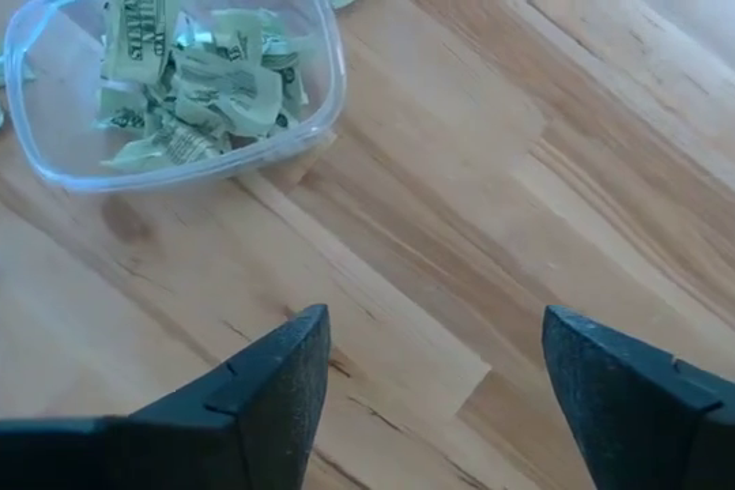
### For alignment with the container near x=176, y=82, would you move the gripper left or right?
left

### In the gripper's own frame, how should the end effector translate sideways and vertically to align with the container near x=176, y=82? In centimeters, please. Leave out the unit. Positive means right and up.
(-12, 5)

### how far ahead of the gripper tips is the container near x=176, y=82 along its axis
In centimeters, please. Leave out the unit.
13

